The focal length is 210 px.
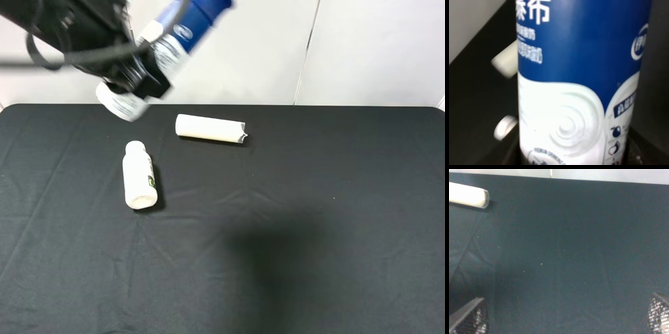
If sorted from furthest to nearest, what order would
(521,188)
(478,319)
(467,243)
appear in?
(521,188), (467,243), (478,319)

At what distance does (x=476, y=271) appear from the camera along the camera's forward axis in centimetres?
43.2

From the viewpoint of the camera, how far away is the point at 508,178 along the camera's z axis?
0.645 m

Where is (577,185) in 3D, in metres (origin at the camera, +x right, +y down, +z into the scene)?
(0.053, -0.197, 0.625)

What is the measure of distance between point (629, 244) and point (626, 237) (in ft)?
0.070

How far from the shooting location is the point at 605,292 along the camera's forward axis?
0.405 m

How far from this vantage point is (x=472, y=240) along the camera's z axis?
48.5cm

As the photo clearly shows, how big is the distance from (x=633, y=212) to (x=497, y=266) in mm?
364

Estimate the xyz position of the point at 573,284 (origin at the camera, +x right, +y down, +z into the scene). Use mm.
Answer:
(28, 64, 415)

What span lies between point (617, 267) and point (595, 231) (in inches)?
4.31

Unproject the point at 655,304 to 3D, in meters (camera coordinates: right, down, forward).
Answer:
(0.048, 0.026, 0.106)

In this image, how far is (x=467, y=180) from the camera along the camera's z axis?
0.633 metres

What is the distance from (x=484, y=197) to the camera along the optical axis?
0.536 metres

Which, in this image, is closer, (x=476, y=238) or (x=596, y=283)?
(x=596, y=283)

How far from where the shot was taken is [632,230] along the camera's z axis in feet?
1.671

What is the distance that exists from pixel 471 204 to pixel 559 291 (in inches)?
12.91

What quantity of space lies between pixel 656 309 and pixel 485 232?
0.459 m

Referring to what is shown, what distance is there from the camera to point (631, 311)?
382 mm

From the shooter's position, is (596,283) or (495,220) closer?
(596,283)

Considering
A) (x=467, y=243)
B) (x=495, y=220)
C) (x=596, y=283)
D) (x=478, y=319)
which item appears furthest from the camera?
(x=495, y=220)

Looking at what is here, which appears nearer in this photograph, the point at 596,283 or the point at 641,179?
the point at 596,283

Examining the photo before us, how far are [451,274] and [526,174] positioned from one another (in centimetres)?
37.6

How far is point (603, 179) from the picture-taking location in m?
0.635
